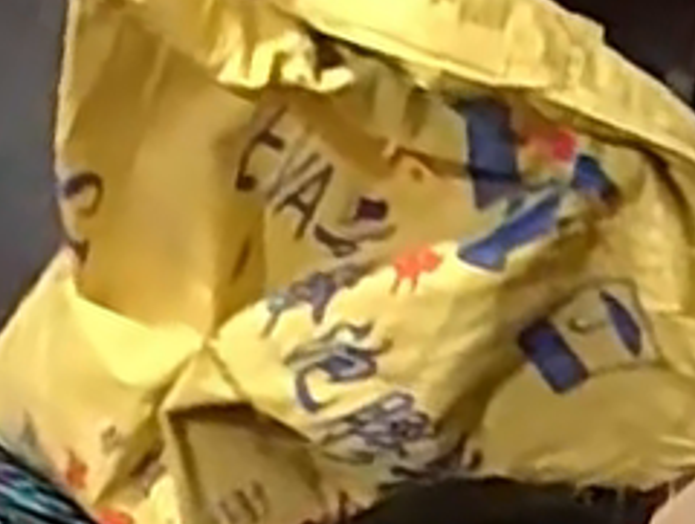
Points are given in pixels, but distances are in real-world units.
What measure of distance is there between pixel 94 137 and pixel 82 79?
37 mm

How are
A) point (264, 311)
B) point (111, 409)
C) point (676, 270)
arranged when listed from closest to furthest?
1. point (676, 270)
2. point (264, 311)
3. point (111, 409)

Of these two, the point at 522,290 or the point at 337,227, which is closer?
the point at 522,290

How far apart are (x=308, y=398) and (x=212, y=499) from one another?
0.14 meters

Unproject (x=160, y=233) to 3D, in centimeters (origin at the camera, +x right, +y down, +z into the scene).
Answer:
(-11.1, -1.7, 108.8)

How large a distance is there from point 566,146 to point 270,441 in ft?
1.08

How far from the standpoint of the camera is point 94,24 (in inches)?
39.88

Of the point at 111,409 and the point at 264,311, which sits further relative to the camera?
the point at 111,409

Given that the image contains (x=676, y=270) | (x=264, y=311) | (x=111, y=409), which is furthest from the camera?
(x=111, y=409)

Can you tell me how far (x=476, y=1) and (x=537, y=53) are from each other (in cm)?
3.9

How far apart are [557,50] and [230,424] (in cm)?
35.2

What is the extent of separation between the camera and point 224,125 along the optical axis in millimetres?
1051

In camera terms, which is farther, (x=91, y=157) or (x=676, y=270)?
(x=91, y=157)

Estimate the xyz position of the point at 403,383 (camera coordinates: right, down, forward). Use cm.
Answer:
(3.0, 6.6, 96.5)

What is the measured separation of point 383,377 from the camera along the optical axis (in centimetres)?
97.3

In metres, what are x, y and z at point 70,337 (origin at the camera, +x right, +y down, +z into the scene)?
(-0.177, 0.049, 1.168)

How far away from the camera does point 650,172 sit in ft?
2.91

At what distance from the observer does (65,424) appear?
115.1 cm

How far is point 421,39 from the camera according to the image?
34.92 inches

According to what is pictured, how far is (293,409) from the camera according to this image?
1009mm

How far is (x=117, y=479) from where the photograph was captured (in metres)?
1.14

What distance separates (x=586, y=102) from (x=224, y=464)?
14.33 inches

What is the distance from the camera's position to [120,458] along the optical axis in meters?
1.13
